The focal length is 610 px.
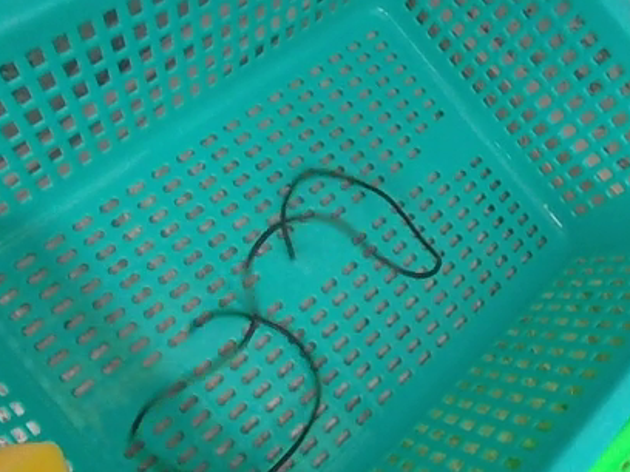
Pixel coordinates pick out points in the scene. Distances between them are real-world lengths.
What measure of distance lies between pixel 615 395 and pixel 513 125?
0.179 m

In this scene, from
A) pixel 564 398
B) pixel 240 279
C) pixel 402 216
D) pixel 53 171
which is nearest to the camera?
pixel 564 398

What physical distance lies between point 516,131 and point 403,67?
78 mm

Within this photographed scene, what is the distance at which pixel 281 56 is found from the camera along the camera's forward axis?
1.122ft

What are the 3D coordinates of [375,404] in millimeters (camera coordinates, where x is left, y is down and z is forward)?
(-32, 87, 309)

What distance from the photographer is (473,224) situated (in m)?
0.350

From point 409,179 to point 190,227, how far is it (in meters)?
0.125

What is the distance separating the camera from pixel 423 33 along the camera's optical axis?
36.1 centimetres

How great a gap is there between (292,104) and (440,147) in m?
0.091

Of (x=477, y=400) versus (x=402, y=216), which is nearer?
(x=477, y=400)

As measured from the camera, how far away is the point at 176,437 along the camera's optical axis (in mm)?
285

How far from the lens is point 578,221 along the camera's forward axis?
13.85 inches

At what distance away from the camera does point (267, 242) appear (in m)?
0.319

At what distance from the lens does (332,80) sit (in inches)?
13.81

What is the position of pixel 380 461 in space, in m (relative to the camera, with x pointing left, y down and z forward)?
(-0.033, 0.112, 0.296)

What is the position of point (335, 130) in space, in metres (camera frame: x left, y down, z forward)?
(-0.012, -0.060, 0.346)

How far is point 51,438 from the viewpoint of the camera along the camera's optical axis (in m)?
0.259

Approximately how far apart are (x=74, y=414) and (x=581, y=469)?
21.6cm

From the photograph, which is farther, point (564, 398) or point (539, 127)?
point (539, 127)

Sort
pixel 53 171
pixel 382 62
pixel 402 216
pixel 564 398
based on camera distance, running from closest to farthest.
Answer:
pixel 564 398 < pixel 53 171 < pixel 402 216 < pixel 382 62

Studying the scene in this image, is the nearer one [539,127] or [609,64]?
[609,64]

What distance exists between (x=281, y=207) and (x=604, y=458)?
7.59 inches

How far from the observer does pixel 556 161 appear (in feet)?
1.125
